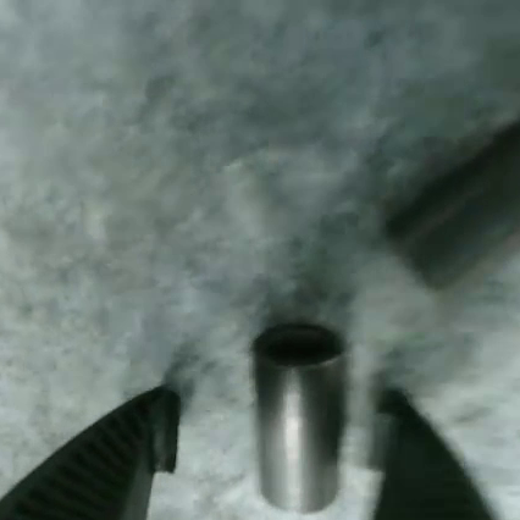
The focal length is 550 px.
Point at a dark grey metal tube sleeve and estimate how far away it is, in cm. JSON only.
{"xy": [298, 397], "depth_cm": 10.8}
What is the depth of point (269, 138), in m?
0.098
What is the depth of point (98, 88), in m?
0.094
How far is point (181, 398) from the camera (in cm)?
12.0
